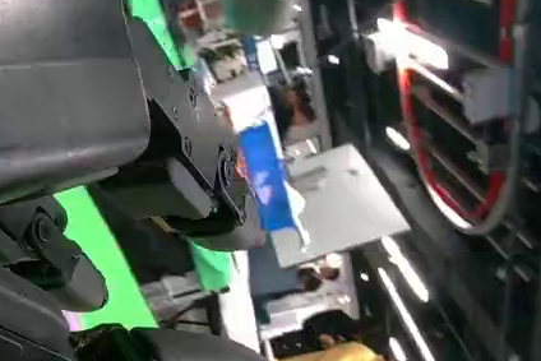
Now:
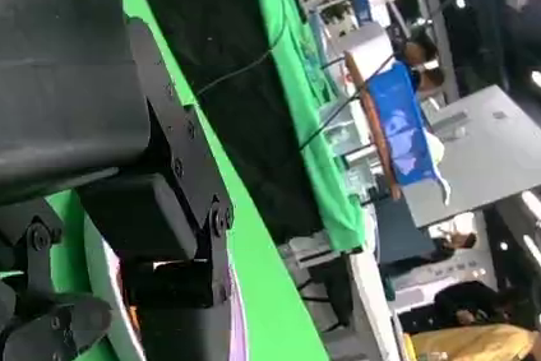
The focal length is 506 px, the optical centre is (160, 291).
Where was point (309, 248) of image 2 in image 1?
[182, 286]
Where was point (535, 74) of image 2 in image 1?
[389, 130]
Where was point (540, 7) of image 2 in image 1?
[394, 74]
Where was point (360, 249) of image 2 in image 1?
[227, 289]
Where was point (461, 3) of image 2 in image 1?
[333, 59]
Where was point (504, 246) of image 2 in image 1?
[365, 277]
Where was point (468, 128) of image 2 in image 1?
[328, 180]
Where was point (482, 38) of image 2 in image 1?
[350, 94]
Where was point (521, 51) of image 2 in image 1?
[379, 109]
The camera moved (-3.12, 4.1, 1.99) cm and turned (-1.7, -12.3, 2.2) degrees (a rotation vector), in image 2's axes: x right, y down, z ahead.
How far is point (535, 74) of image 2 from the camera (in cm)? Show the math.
In image 1: (389, 130)
Lens distortion: too large to triangulate
Estimated depth: about 518.3 cm
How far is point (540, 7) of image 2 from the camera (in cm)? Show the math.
In image 1: (394, 74)
Lens distortion: too large to triangulate
Estimated depth: about 495.9 cm
